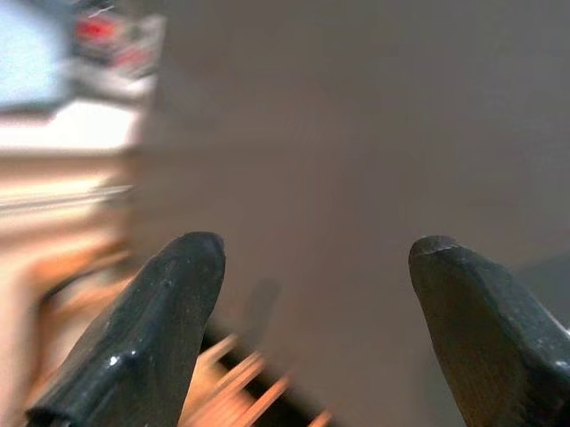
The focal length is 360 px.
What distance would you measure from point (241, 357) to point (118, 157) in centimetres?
23.9

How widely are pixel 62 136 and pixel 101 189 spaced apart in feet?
0.222

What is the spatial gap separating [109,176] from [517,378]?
0.406 meters

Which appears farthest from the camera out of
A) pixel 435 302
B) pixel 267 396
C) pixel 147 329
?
pixel 267 396

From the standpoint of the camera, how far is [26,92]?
1.013 ft

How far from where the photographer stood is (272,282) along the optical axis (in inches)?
12.16

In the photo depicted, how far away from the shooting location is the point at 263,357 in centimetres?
33.2

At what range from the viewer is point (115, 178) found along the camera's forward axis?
0.381 m

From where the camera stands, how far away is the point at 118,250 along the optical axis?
395 millimetres

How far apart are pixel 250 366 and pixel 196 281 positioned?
0.286 metres

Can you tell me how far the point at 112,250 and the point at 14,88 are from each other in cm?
18.1

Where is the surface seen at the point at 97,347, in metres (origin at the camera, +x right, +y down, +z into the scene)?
(-0.030, 0.021, 0.056)

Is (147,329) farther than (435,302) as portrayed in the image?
No

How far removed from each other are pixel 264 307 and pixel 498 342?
0.269m

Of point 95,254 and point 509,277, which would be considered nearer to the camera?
point 509,277

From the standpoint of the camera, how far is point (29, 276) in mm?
357

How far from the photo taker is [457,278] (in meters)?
0.077

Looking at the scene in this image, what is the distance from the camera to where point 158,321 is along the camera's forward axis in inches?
2.40

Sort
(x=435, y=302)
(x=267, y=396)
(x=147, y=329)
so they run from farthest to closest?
(x=267, y=396) > (x=435, y=302) > (x=147, y=329)

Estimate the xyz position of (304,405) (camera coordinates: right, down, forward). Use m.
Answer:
(0.014, 0.172, 0.320)

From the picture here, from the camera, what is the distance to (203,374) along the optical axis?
1.022ft

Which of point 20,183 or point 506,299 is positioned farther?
point 20,183

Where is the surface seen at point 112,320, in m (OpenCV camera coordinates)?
(-0.030, 0.018, 0.060)
